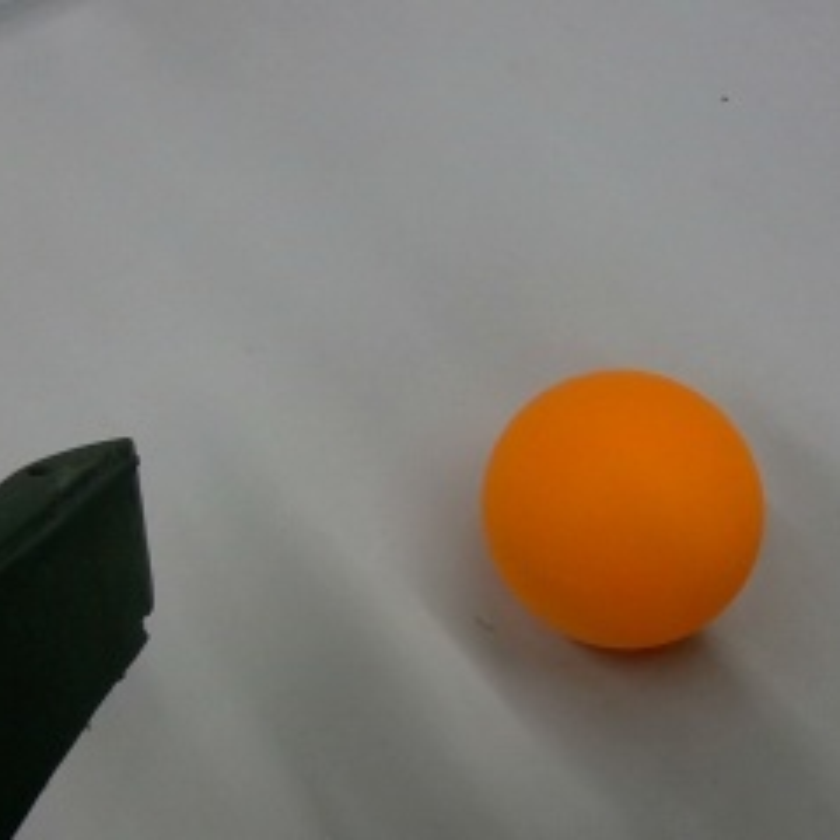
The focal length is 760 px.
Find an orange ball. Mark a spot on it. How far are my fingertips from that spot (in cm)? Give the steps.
Where the fingertips would meet: pixel (509, 477), depth ≈ 11.2 cm
Orange ball: pixel (621, 509), depth ≈ 9.5 cm
Forward = object depth − fingertip depth = 9.5 − 11.2 = -1.7 cm
Right of the fingertips ≈ 1.3 cm
Down from the fingertips ≈ 0.3 cm
Distance = √(forward² + right² + down²) = √((-1.7)² + 1.3² + 0.3²) = 2.2 cm
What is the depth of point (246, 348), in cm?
14.2
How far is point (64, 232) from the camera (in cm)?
15.3
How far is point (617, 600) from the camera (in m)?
0.10
